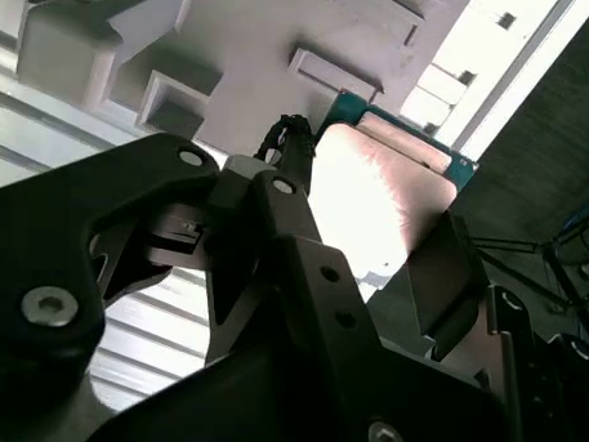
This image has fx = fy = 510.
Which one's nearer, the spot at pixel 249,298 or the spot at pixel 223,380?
The spot at pixel 223,380.
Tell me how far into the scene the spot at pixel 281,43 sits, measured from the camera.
307 millimeters.
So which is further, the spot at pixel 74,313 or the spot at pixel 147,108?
The spot at pixel 147,108.
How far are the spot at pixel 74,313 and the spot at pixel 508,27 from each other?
305 millimeters.
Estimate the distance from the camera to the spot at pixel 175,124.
315 millimeters.
